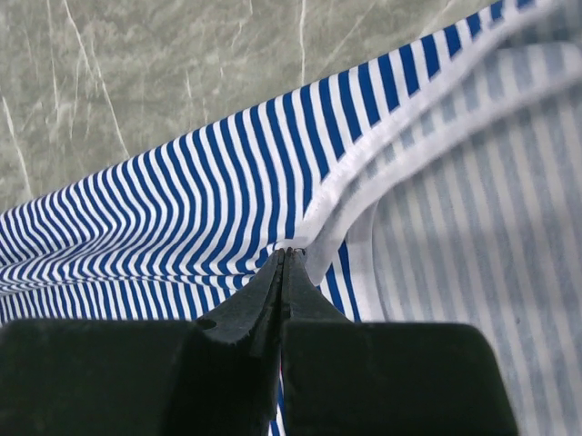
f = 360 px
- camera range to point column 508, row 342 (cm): 15.7
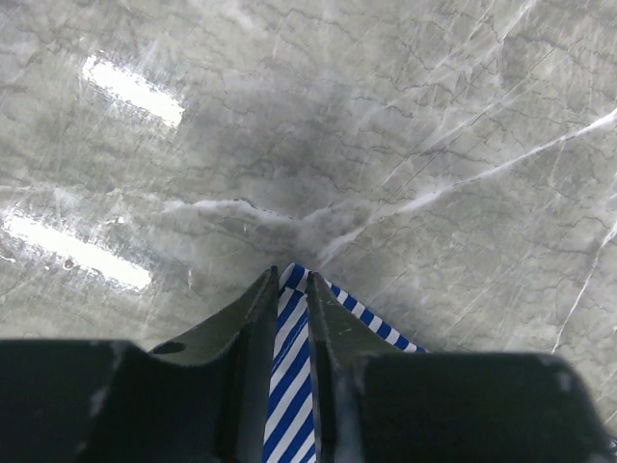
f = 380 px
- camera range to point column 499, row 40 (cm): 14.8
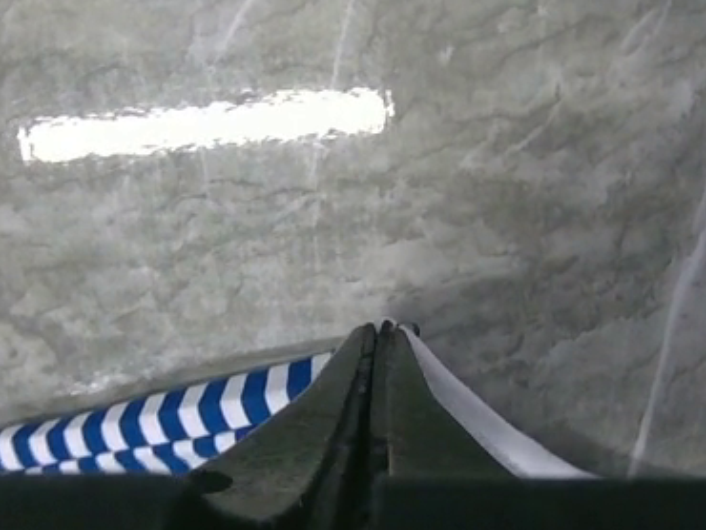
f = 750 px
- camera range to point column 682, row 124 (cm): 13.7
